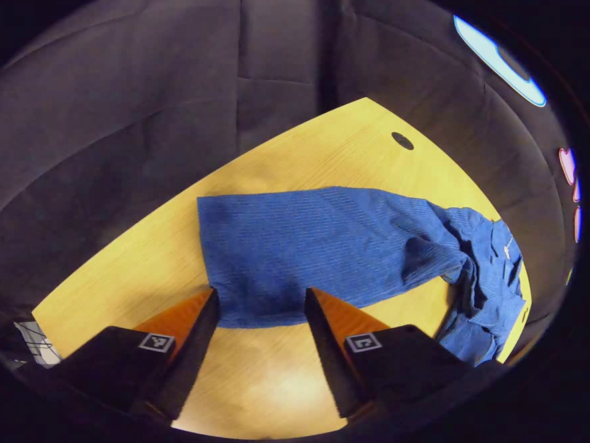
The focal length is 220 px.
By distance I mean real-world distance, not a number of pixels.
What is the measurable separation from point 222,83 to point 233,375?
0.67 meters

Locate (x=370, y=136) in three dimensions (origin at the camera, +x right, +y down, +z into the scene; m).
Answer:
(0.147, -0.176, 0.354)

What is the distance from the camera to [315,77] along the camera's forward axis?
0.51 metres

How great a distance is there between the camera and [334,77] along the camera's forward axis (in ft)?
1.59

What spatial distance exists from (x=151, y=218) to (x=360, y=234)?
0.21 meters

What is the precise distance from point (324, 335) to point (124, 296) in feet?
0.54

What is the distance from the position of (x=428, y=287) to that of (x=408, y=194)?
0.16m

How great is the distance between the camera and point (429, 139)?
0.46m

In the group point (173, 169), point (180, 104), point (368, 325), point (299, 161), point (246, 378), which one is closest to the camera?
point (368, 325)

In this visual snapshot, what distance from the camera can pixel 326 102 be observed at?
0.60 metres

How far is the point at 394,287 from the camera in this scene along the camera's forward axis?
20.1cm

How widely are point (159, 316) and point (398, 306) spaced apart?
0.22 meters

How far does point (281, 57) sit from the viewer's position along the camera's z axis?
1.398ft

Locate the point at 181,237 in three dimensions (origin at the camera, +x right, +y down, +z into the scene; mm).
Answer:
(-103, 17, 175)

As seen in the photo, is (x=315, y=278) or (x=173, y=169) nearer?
(x=315, y=278)

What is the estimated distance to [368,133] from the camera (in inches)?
14.06

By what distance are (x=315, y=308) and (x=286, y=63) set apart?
2.123ft

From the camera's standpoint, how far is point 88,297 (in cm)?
11.4

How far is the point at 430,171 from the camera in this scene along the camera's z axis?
36.2 centimetres

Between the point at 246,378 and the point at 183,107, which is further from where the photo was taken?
the point at 183,107

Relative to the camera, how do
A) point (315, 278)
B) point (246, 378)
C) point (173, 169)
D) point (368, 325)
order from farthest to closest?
point (173, 169) → point (315, 278) → point (246, 378) → point (368, 325)

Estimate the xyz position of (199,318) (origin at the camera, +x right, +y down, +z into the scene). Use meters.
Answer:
(-0.051, 0.062, 0.100)

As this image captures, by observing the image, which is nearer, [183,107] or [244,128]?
[183,107]
